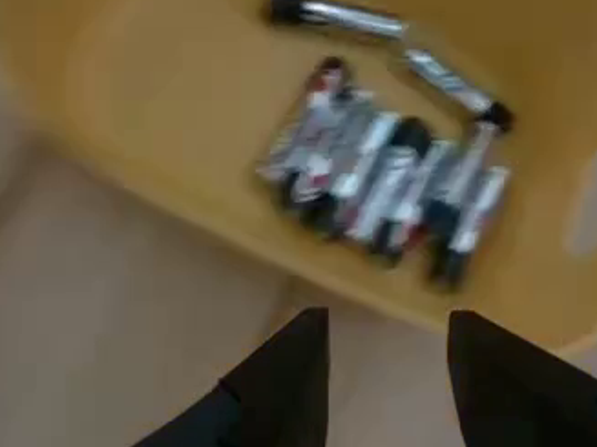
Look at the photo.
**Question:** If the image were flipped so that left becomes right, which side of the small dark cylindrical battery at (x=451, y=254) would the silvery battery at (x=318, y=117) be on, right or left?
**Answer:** right

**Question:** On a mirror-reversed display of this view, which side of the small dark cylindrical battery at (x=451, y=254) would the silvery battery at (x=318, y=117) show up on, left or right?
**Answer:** right

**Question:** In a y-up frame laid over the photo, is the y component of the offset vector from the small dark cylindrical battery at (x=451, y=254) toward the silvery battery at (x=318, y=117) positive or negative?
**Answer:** positive

